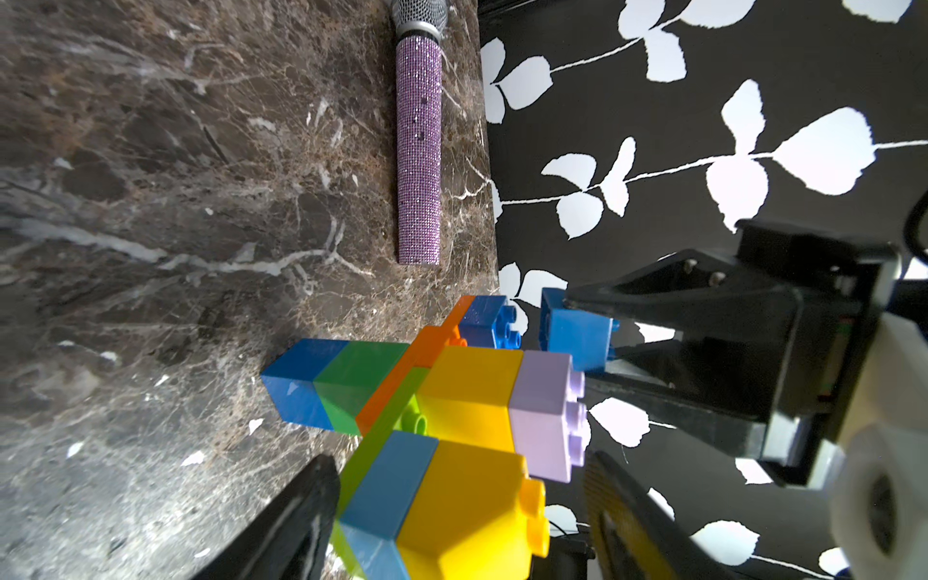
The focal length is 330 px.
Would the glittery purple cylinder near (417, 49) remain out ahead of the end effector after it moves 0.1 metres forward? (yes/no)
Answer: Yes
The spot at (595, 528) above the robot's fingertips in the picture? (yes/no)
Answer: No
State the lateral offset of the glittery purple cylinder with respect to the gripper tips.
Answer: Left: 0.032 metres
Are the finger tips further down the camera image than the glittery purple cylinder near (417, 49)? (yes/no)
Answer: Yes
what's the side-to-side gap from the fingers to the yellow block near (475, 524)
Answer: Right: 0.005 metres
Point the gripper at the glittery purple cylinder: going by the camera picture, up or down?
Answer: Up
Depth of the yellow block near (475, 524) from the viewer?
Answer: 0.080 metres
